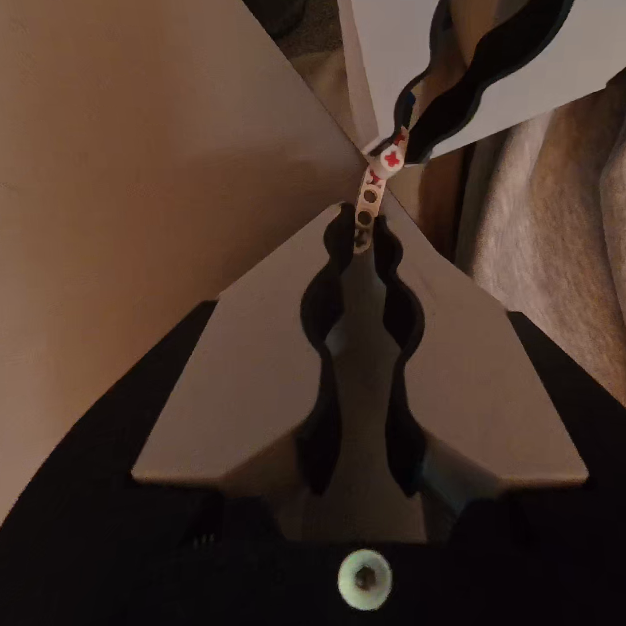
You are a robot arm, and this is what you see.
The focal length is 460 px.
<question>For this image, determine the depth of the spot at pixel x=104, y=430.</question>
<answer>Around 78mm</answer>
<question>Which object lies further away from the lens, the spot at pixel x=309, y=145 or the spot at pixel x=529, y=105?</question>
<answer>The spot at pixel x=309, y=145</answer>
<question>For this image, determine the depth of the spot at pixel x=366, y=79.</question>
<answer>Around 102mm</answer>
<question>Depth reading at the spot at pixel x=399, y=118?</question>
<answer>Around 113mm</answer>
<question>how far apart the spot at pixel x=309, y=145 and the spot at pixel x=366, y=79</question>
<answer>Around 49mm</answer>
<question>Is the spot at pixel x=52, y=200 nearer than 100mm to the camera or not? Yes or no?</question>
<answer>No</answer>
